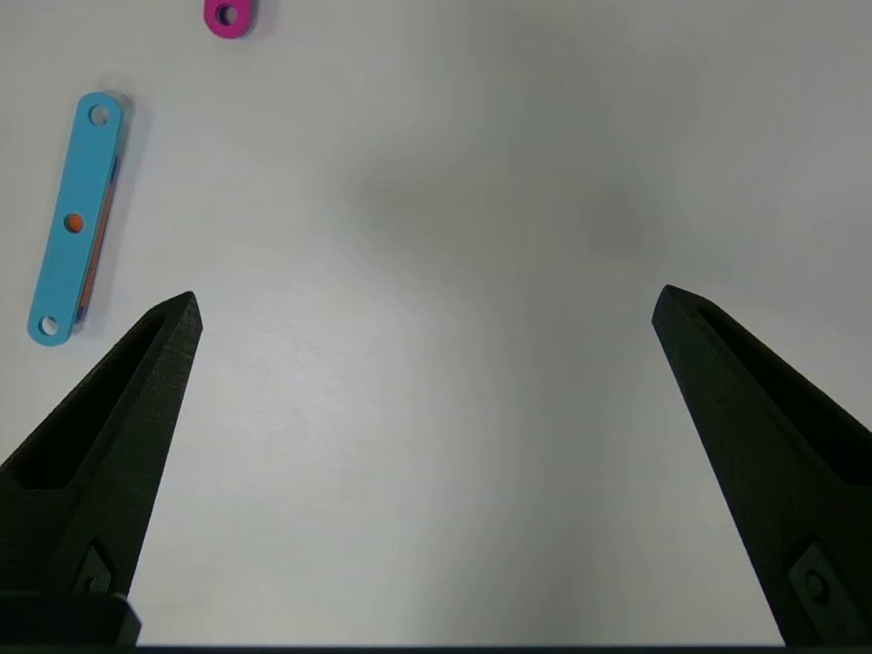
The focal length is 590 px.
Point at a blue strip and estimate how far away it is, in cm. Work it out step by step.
Pixel: (93, 148)
Edge pixels: (48, 345), (106, 93)
Span in pixels = √((106 − 48)² + (345 − 93)²) = 259 px
Physical span ≈ 11.9 cm
Distance from the camera = focal length × physical span / span in pixels = 590 × 11.9 / 259 = 27.1 cm
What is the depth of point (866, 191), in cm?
28.0
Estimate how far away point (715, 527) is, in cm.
30.4
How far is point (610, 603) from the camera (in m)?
0.311
